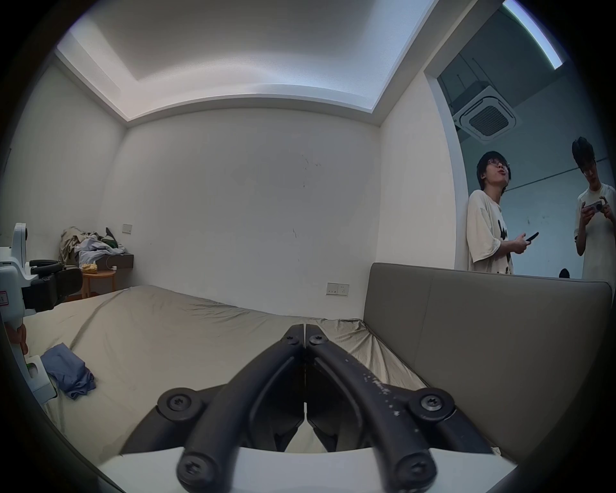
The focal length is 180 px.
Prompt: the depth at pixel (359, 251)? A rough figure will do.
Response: Its depth is about 143 centimetres.

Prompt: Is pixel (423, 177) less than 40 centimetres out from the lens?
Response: no

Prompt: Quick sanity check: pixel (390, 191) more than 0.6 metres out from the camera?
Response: yes

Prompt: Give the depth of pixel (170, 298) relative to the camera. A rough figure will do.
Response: Approximately 113 centimetres.

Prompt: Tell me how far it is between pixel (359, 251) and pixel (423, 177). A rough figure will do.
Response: 76 centimetres or so.

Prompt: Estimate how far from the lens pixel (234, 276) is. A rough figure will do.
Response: Roughly 136 centimetres.

